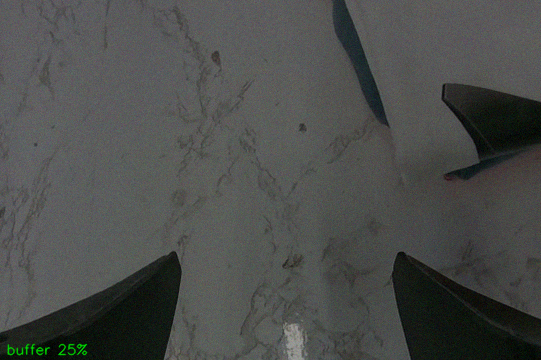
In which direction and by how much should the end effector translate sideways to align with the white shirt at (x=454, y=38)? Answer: Right: 0.058 meters
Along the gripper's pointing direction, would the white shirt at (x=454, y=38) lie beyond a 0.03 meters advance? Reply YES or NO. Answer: YES
